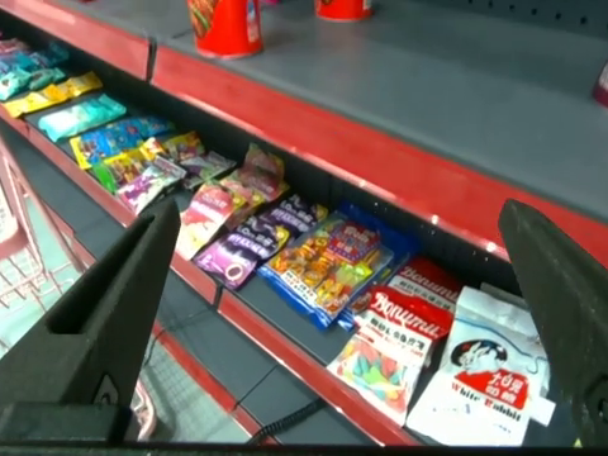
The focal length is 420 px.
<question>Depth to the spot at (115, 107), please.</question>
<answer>116.7 centimeters</answer>
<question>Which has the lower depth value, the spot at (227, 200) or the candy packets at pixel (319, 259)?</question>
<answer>the candy packets at pixel (319, 259)</answer>
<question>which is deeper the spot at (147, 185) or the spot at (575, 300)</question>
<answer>the spot at (147, 185)</answer>
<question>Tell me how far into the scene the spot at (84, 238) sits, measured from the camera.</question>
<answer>133.7 centimeters</answer>
